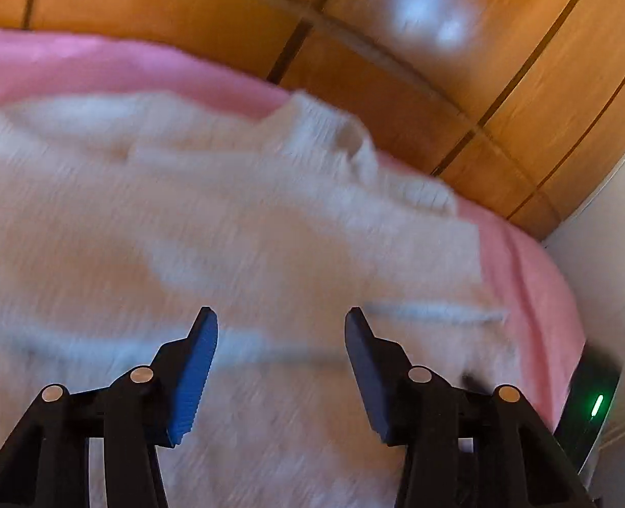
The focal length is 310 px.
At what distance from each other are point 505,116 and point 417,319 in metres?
0.53

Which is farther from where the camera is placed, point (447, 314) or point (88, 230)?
point (447, 314)

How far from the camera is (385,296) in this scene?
23.4 centimetres

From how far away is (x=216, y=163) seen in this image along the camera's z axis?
0.725ft

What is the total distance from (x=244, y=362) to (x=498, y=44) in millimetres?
606

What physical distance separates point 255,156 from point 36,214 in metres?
0.17

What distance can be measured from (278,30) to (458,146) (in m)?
0.41

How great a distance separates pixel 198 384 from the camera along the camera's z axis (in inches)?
3.39

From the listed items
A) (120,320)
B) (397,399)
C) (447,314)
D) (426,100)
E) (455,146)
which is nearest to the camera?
(397,399)

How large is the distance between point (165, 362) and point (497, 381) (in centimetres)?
30.0

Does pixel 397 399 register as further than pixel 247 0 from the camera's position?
No

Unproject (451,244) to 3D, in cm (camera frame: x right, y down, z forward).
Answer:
(15.3, -0.9, 32.2)

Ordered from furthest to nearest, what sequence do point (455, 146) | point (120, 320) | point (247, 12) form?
point (455, 146), point (247, 12), point (120, 320)

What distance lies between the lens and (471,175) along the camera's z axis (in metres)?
0.63

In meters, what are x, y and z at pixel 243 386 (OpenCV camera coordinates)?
(-0.034, 0.069, 0.148)

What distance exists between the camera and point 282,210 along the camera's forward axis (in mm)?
232

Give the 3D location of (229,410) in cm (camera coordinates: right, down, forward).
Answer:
(-3.9, 7.8, 13.7)

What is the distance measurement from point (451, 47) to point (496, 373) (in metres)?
0.47

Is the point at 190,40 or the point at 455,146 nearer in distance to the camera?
the point at 190,40

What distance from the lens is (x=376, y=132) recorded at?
1.652 feet

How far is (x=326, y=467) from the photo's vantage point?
141mm

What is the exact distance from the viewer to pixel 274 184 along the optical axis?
9.37 inches

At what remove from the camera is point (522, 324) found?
0.41 metres
